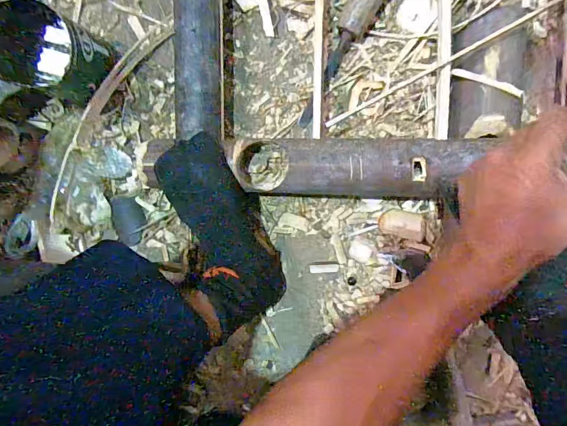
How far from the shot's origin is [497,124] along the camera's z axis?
0.458 meters

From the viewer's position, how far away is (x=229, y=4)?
0.497 m

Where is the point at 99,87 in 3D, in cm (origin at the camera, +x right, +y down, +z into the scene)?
(-23.7, -16.1, 49.0)

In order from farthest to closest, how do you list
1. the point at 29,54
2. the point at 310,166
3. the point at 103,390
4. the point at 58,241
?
the point at 58,241 → the point at 29,54 → the point at 310,166 → the point at 103,390

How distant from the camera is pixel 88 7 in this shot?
1.666 ft

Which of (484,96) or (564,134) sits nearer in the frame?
(564,134)

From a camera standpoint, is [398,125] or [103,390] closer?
[103,390]

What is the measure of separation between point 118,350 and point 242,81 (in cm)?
35.9

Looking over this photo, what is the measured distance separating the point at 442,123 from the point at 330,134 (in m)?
0.142

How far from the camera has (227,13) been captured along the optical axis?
498 millimetres

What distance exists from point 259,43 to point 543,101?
0.373 metres

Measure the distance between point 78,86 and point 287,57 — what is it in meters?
0.266

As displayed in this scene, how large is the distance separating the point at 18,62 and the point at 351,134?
0.434 m

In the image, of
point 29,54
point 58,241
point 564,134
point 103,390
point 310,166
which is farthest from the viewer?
point 58,241

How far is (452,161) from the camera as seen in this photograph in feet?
1.401

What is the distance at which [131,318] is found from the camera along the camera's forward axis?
370 mm

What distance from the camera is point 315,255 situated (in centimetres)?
54.8

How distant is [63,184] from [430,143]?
17.90 inches

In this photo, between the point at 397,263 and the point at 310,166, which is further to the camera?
the point at 397,263

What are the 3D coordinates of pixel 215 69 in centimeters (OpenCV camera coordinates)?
(-8.4, -17.7, 47.4)

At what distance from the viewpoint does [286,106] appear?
51.8 centimetres

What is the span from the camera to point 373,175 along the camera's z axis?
0.438 metres

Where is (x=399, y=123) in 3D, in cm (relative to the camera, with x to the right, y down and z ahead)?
(15.3, -11.8, 51.3)
